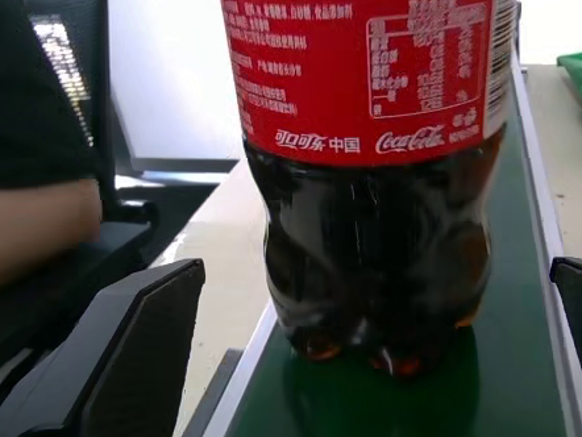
Prompt: What's the camera's distance to the bottle located at column 371, row 129?
Response: 10.3 cm, roughly.

Prompt: Estimate how far from the lens pixel column 254, row 123 is.
Response: I'd say 11.8 cm.

Prompt: Okay, pixel column 453, row 320 versus pixel column 32, row 217: which one's closer to the camera?
Response: Pixel column 453, row 320, it seems.

Prompt: Pixel column 354, row 350 nearer to the lens than pixel column 570, row 111? Answer yes or no.
Response: Yes.

Prompt: What's the straight distance from the bottle located at column 371, row 129 over to pixel column 94, row 319?
Response: Around 6.1 cm.

Prompt: What's the depth of pixel column 228, row 432 in this frame?
Response: 13.4 cm, roughly.

Prompt: How far would I have to move to get from pixel column 570, row 111 to pixel column 254, row 123 in a straight line?
Response: Just about 39.3 cm.

Prompt: Is pixel column 94, row 319 more distant from the camera than 13 cm? Answer yes or no.
Response: No.

